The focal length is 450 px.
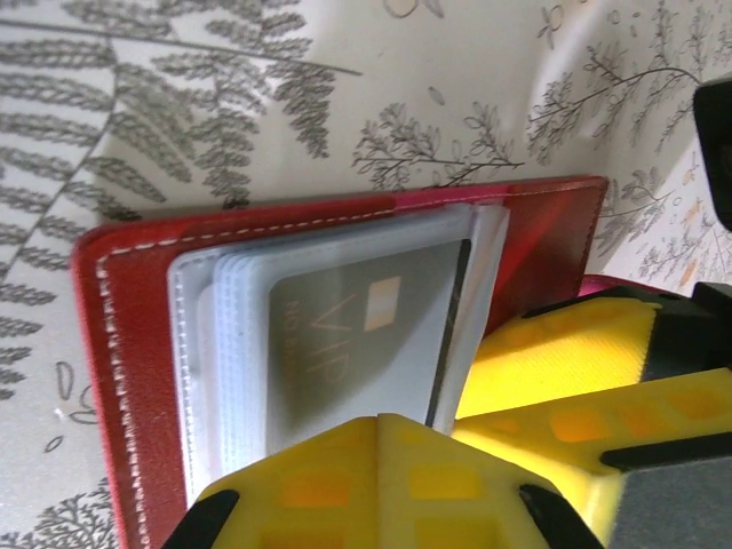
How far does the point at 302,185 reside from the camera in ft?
0.272

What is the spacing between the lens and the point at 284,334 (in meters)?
0.079

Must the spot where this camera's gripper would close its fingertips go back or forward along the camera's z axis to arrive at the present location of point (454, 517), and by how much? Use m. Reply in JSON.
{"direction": "back", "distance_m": 0.036}

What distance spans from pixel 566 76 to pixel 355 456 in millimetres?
114

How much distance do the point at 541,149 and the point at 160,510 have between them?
130mm

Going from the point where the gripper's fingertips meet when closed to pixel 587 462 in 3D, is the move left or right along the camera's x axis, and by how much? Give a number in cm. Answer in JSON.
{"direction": "right", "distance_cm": 3.9}

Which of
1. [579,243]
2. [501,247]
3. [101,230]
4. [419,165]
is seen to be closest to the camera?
[101,230]

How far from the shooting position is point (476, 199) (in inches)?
4.38

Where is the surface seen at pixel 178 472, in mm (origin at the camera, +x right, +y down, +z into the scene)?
(-36, 38, 84)

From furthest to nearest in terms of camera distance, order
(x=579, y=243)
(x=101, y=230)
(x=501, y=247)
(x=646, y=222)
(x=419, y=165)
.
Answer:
(x=646, y=222), (x=579, y=243), (x=501, y=247), (x=419, y=165), (x=101, y=230)

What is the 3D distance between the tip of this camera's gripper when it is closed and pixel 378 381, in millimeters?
14

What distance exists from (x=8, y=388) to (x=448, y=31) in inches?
3.91

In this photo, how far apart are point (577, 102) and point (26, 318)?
14.2cm

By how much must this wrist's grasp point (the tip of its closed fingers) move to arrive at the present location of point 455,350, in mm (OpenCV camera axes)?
(21, -14, 26)

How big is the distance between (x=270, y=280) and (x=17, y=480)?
5.1cm

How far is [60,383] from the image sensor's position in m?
0.069

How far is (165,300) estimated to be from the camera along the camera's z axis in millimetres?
70

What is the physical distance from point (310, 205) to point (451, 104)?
0.042 meters

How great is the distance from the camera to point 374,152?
0.091 m

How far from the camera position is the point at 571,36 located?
11.7 cm

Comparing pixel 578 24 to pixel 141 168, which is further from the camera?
pixel 578 24

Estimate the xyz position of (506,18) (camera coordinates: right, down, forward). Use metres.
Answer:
(0.031, -0.058, 0.100)

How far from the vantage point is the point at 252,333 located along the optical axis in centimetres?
7.4

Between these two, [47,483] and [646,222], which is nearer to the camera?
[47,483]

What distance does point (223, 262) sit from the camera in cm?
7.1

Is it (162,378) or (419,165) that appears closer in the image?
(162,378)

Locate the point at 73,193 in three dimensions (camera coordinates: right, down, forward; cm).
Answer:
(-4.0, -1.1, 6.0)
